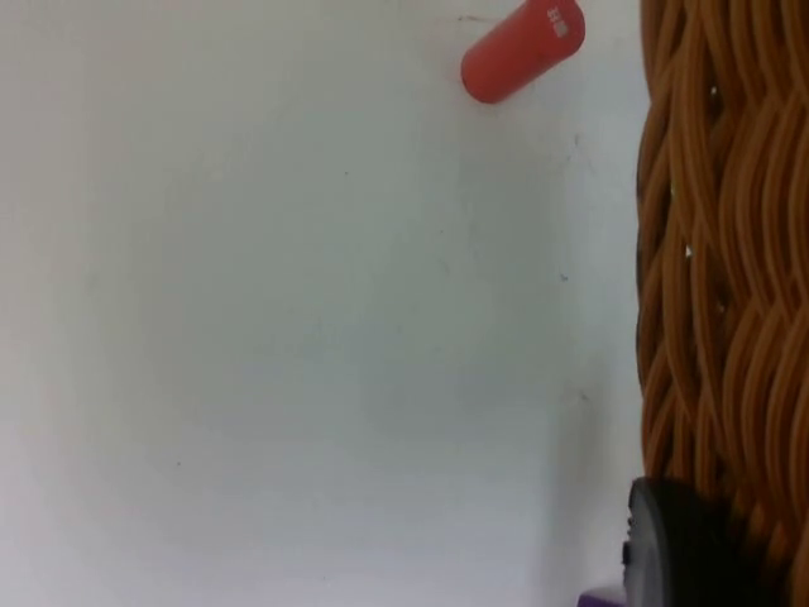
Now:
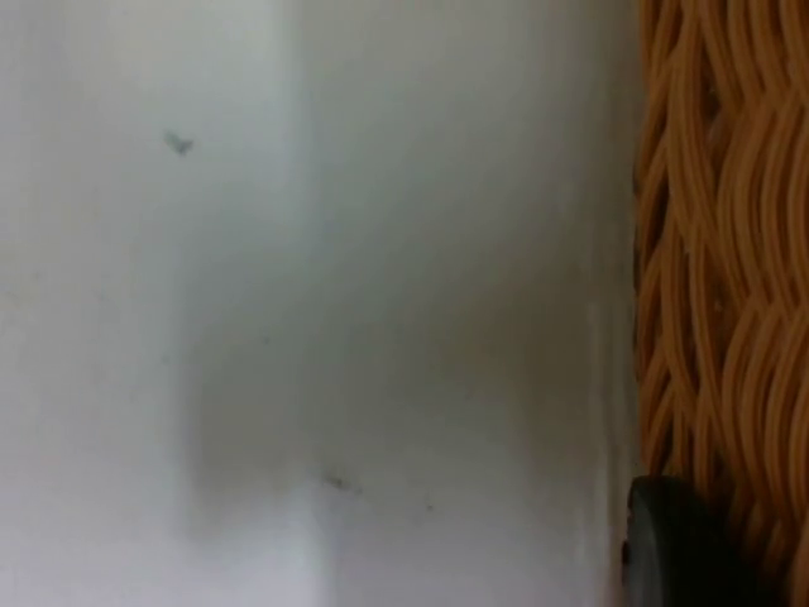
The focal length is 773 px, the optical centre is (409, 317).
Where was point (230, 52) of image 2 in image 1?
[568, 263]
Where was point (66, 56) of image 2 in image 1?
[529, 256]
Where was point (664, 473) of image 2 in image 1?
on the gripper
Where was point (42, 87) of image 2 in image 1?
[522, 262]
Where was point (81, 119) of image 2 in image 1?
[529, 273]
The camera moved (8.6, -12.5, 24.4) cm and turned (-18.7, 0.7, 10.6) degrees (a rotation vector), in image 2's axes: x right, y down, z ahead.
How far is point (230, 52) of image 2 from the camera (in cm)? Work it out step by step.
Match in image 1: (568, 263)
Lens distortion: small
Corrected for the turn = (568, 263) rotated by (18.7, -0.7, -10.6) degrees = (533, -36)
Disparity in x = 533 - 230 = 303 px
Pixels from centre = 533 - 409 = 124 px
Depth = (focal length · move right - pixels from centre · move ahead) / disparity = (773 · 8.6 - 124 · 24.4) / 303 = (6647.8 - 3025.6) / 303 = 3622.2 / 303 = 12.0 cm
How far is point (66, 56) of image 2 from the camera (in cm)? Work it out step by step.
Match in image 1: (529, 256)
Lens distortion: small
Corrected for the turn = (529, 256) rotated by (18.7, -0.7, -10.6) degrees = (490, -36)
Disparity in x = 490 - 66 = 424 px
Pixels from centre = 490 - 409 = 81 px
Depth = (focal length · move right - pixels from centre · move ahead) / disparity = (773 · 8.6 - 81 · 24.4) / 424 = (6647.8 - 1976.4) / 424 = 4671.4 / 424 = 11.0 cm
